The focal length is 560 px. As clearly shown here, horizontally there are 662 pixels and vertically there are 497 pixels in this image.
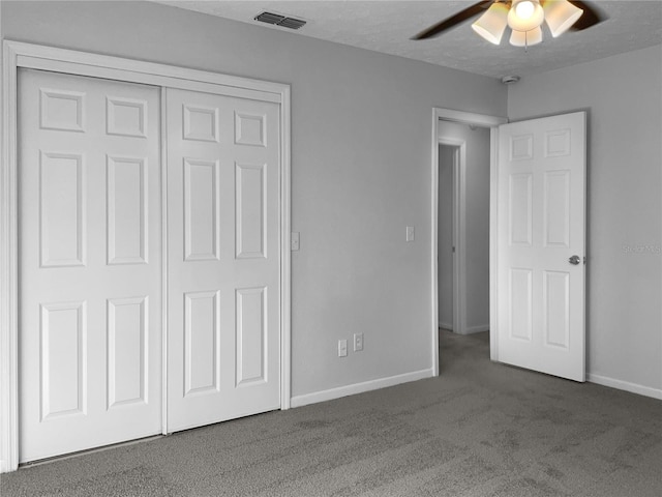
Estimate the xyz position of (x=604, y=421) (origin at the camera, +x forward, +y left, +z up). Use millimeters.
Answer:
(3441, -1670, -1057)

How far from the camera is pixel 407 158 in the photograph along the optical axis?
4246mm

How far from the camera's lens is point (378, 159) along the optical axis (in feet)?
13.4

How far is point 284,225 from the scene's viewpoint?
363 centimetres

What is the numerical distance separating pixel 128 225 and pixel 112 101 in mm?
670

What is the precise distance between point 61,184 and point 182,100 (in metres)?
0.82

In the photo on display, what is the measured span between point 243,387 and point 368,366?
39.2 inches

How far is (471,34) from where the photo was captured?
12.1ft

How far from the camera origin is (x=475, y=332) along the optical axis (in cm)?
623

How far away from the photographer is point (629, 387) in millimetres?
4098

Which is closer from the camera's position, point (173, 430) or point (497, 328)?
point (173, 430)

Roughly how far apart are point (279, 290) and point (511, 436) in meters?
1.63

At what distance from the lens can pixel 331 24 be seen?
137 inches

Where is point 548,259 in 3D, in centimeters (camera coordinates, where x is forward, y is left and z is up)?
(449, -173, -9)

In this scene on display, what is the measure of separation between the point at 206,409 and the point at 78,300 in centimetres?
100

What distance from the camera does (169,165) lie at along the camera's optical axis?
10.5 ft

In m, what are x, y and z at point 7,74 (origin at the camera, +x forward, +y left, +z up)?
(2.73, 1.57, 0.84)

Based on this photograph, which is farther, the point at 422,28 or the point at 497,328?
the point at 497,328

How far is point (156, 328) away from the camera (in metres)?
3.22

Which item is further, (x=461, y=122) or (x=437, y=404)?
(x=461, y=122)

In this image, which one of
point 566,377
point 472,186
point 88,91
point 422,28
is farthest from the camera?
point 472,186

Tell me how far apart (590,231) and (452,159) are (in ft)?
7.03

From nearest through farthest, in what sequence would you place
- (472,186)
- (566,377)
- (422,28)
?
(422,28)
(566,377)
(472,186)
